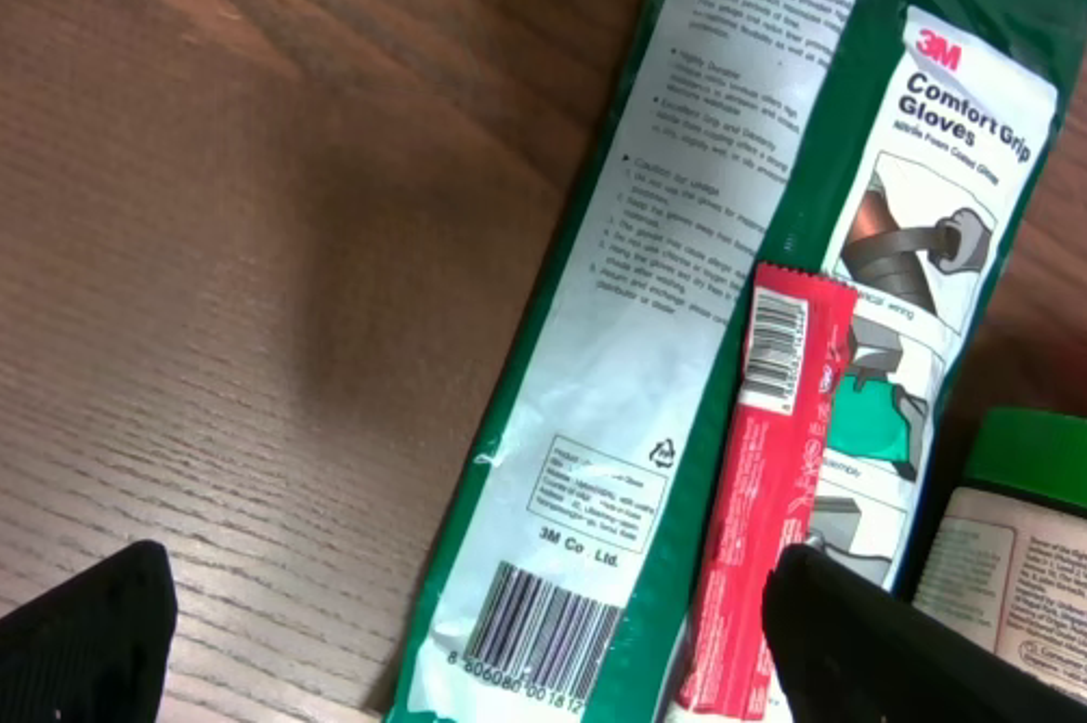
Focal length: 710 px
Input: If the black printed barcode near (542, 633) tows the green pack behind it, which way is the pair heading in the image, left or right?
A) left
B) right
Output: A
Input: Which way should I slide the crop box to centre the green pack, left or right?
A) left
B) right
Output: B
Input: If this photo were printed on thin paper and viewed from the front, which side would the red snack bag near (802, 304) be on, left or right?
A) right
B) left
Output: A
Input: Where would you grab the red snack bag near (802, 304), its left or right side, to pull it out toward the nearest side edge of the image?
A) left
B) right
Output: B
